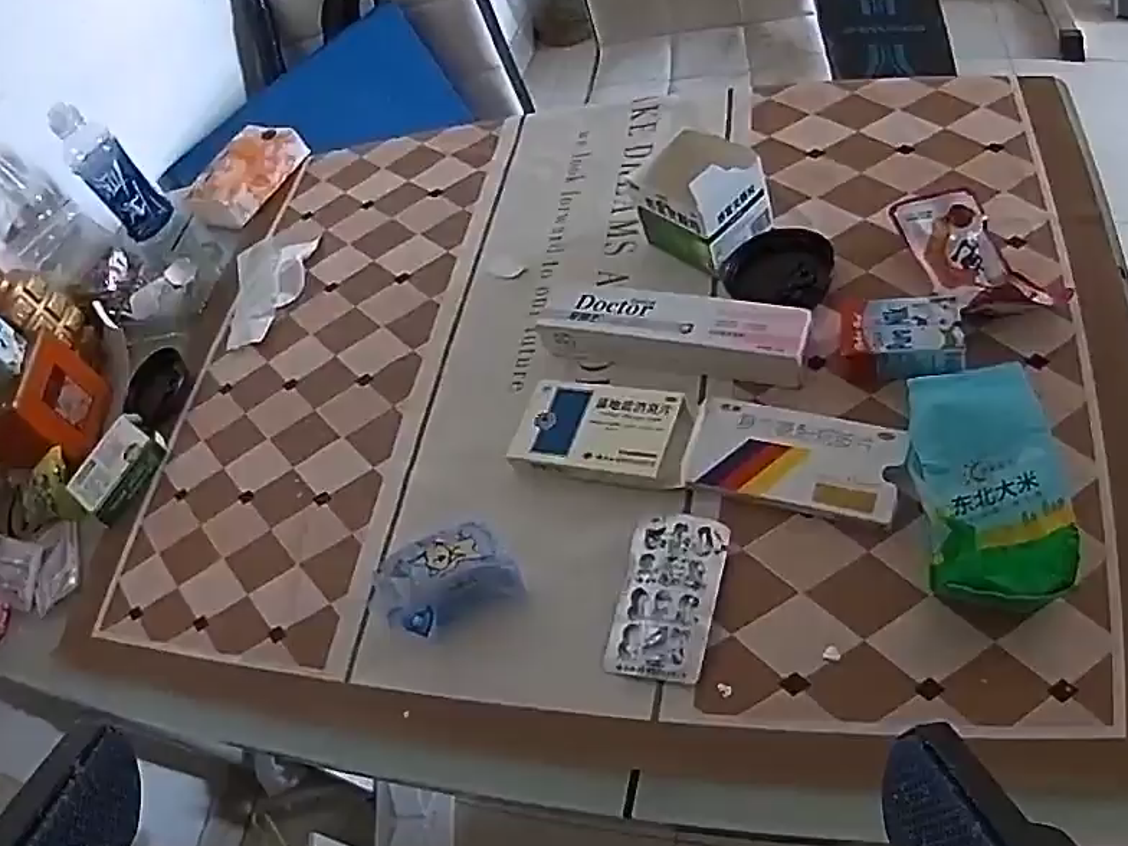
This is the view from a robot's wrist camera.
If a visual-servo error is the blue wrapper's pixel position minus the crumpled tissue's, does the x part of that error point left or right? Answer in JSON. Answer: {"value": "right"}
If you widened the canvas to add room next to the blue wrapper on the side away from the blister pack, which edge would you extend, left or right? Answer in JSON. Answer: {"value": "left"}
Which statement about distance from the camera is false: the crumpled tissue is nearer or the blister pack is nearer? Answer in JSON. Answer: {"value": "the crumpled tissue is nearer"}
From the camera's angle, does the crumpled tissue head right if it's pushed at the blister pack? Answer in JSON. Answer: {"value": "yes"}
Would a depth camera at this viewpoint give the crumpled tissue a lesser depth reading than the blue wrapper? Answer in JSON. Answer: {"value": "no"}
